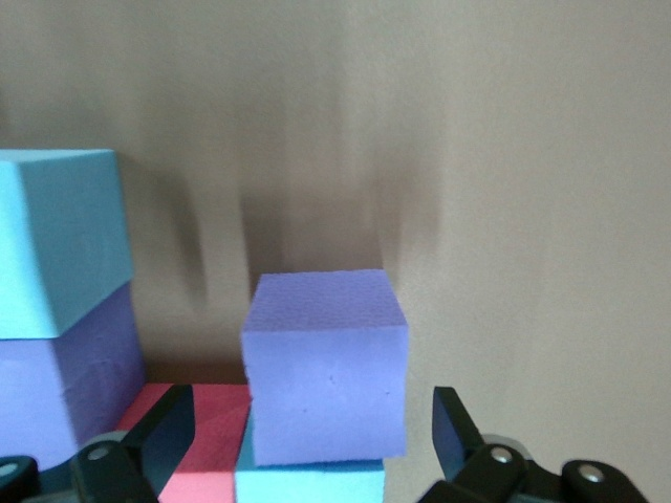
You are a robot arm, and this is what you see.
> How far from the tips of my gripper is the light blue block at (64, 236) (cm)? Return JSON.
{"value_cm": 11.3}
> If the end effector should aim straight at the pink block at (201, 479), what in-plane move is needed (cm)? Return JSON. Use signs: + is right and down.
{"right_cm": -4.4, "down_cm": 2.6}
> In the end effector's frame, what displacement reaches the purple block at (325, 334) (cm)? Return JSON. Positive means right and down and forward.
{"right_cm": 0.6, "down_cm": -3.8, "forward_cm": -2.3}
